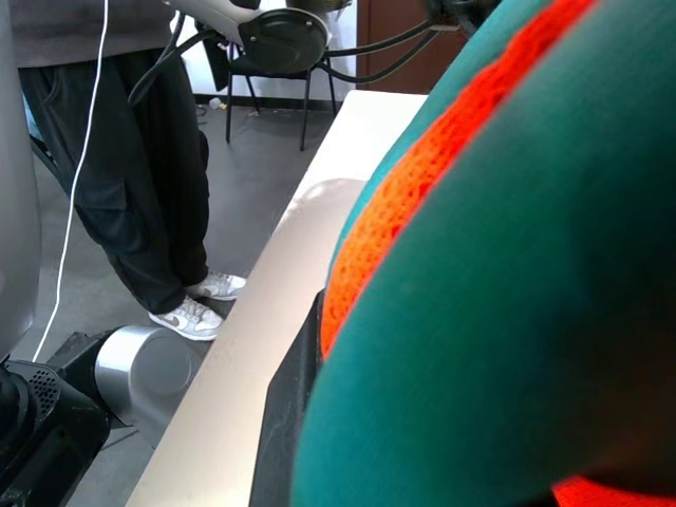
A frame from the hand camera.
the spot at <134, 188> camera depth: 845 millimetres.
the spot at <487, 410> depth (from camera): 52 millimetres.
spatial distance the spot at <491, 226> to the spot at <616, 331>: 21 millimetres.
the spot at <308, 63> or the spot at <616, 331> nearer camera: The spot at <616, 331>.
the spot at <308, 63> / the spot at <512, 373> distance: 363 millimetres.
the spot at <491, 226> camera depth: 49 millimetres.
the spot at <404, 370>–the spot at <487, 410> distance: 12 millimetres.
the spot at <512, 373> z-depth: 51 millimetres.
